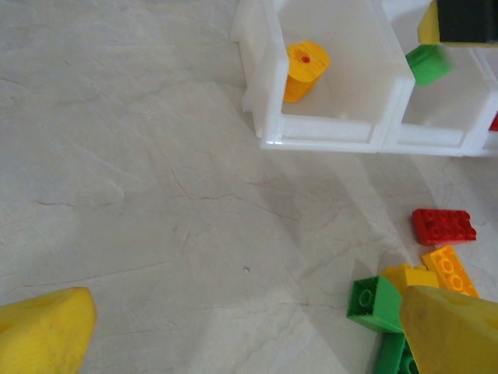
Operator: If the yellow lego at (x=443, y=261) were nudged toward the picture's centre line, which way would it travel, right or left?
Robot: left
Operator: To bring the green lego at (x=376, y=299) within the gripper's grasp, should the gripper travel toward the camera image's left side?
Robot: no
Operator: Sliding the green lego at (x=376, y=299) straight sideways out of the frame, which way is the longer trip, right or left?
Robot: left
